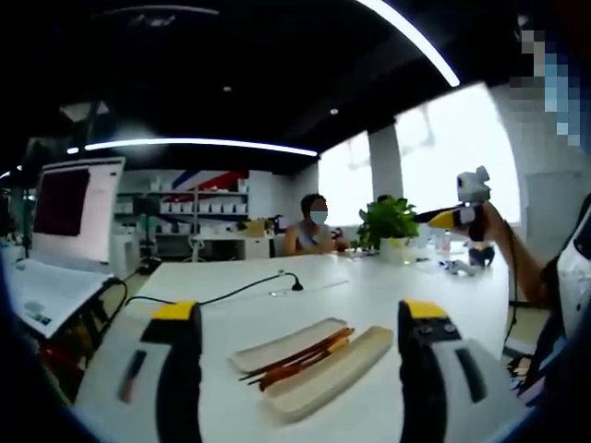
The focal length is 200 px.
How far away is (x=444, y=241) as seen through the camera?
107.5 cm

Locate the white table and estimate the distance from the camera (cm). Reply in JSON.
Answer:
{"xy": [231, 314], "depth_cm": 40.7}

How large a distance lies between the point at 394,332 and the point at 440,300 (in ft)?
0.730

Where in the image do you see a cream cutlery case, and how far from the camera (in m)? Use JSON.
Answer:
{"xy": [345, 368], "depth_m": 0.219}

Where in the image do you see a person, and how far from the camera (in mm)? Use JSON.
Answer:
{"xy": [311, 231], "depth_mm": 1698}

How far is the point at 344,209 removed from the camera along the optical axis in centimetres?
385.5

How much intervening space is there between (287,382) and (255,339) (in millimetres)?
132

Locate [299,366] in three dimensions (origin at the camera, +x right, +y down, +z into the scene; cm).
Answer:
(-0.2, 22.0, 23.0)

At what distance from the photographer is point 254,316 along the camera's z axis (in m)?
0.409

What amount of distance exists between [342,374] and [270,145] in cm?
409.0

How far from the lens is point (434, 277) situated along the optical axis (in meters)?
0.601

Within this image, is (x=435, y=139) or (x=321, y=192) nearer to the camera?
(x=435, y=139)

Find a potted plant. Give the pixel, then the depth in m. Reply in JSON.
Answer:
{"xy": [389, 221], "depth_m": 1.009}

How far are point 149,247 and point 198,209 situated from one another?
6.003 ft

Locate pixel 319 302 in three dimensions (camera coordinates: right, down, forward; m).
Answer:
(0.053, 0.226, 0.502)

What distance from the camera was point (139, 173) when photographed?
3.643 m

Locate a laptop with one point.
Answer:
[65,208]

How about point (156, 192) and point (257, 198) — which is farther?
point (257, 198)

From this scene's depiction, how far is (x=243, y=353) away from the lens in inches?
10.09

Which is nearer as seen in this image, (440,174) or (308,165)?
(440,174)

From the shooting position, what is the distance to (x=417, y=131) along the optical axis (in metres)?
2.357

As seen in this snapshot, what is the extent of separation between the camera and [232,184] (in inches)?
197.86
